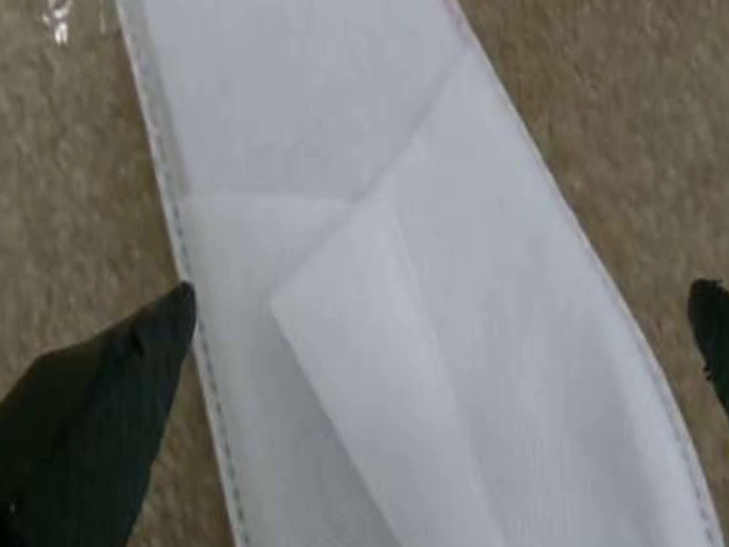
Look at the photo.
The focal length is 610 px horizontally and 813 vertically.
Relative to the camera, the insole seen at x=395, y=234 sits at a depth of 160 mm.
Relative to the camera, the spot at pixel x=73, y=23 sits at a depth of 164 mm.
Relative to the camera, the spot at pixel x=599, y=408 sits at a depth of 153 mm.
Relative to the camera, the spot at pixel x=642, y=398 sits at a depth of 155 mm.
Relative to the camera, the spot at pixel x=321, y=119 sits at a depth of 166 mm.
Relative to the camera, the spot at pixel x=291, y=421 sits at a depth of 147 mm.
